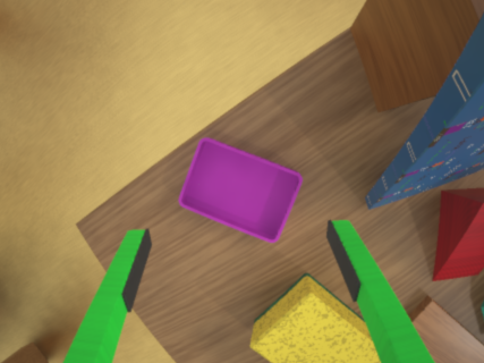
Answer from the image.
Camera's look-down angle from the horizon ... 81°
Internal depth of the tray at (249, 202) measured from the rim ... 1.1 centimetres
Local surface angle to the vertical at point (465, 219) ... 1°
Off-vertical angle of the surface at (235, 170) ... 90°
